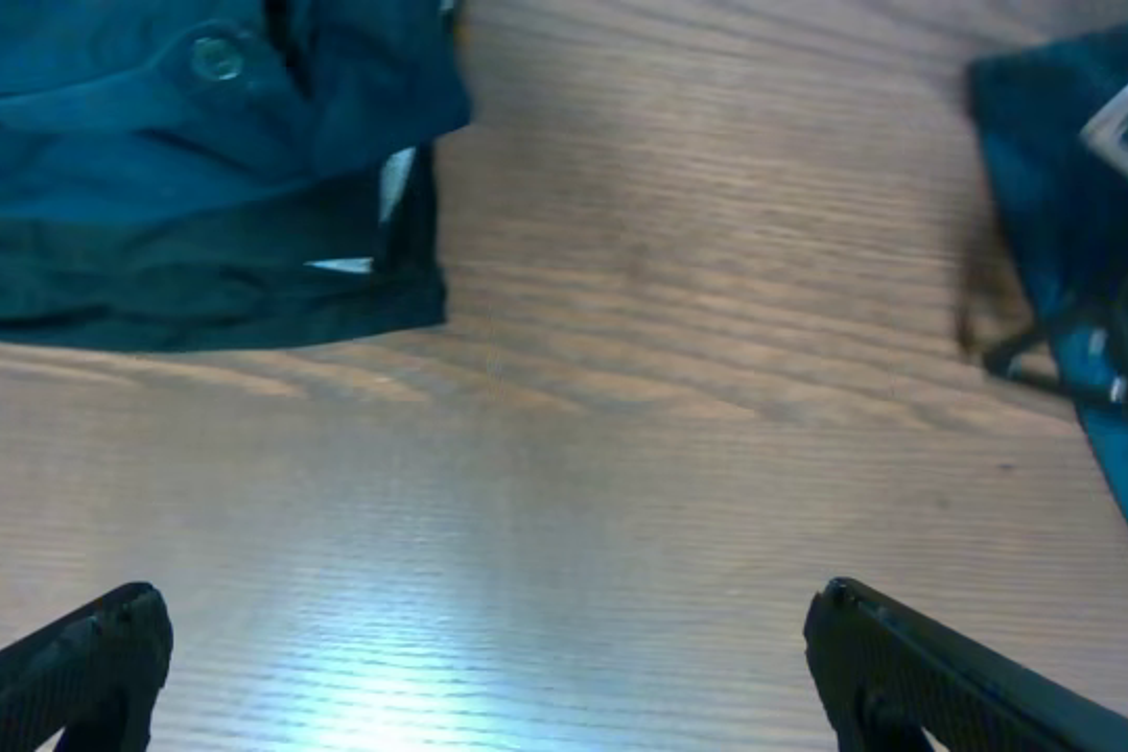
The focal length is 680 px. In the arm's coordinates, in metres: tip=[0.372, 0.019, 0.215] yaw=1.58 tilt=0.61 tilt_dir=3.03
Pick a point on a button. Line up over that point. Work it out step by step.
Button: pixel (216, 55)
Where the gripper would land: (450, 520)
Offset right in the picture ≈ -0.086 m
Offset up in the picture ≈ 0.164 m
Picture right, in the arm's axes = (cos(yaw), sin(yaw)) = (cos(1.58), sin(1.58)) = (-0.009, 1.000)
Picture up, in the arm's axes = (-sin(yaw), cos(yaw)) = (-1.000, -0.009)
Move = offset right × picture right + offset up × picture up = -0.086 × (-0.009, 1.000) + 0.164 × (-1.000, -0.009) = (-0.163, -0.087) m
New position = tip + move = (0.372, 0.019) + (-0.163, -0.087) = (0.209, -0.068) m
Length of the move = √((-0.163)² + (-0.087)²) = 0.185 m
Lined up before the move (within 0.02 m)? 0.185 ≥ 0.02, so no
